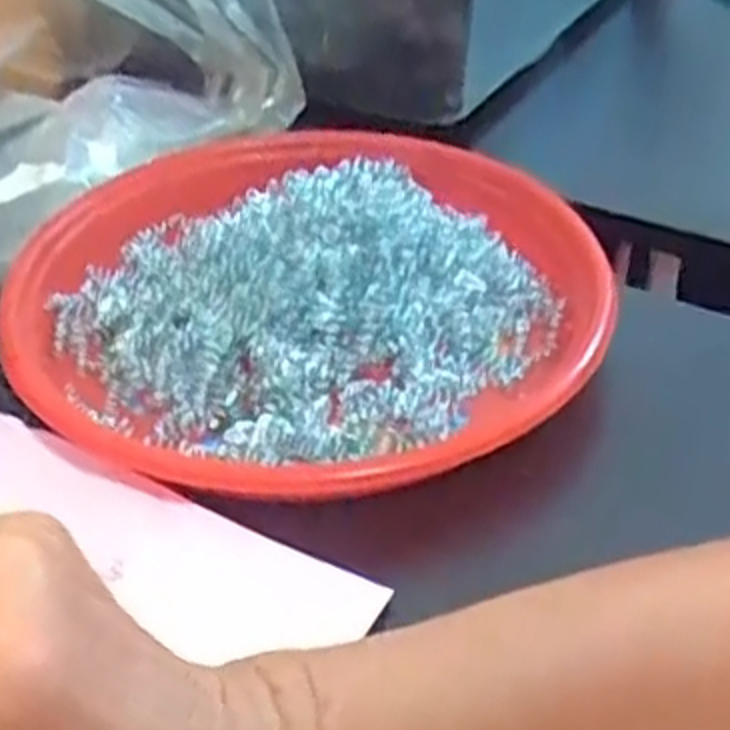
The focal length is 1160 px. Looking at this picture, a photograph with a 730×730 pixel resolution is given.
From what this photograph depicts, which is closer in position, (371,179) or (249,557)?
(249,557)

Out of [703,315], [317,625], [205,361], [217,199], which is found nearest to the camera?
[317,625]

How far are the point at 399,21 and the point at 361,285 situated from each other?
22.4cm

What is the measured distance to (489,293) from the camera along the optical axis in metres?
0.473

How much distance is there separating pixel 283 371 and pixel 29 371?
9.5 centimetres

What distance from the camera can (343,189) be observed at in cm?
46.4

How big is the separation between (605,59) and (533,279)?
0.405 m

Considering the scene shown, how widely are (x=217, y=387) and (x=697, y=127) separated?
1.925 feet

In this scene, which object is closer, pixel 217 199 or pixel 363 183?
pixel 363 183

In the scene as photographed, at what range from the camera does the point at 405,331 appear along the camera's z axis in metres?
0.455

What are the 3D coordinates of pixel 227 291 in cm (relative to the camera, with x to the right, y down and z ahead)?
(-5.4, -2.9, 45.2)

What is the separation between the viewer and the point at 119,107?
0.562 metres

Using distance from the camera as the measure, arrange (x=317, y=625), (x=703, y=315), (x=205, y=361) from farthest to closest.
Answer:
(x=703, y=315), (x=205, y=361), (x=317, y=625)

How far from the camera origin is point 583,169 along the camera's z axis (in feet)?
3.236

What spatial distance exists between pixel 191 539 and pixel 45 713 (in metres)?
0.179

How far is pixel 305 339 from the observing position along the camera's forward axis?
1.459 feet

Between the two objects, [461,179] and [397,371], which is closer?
[397,371]

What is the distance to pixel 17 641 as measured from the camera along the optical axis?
21.2cm

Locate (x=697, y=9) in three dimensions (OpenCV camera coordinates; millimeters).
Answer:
(209, -225, 764)

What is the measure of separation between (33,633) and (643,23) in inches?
26.71

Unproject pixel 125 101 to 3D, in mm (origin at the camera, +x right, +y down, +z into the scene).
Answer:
(-117, -128, 565)

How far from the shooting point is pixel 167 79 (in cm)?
66.1

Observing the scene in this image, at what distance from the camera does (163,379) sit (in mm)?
439
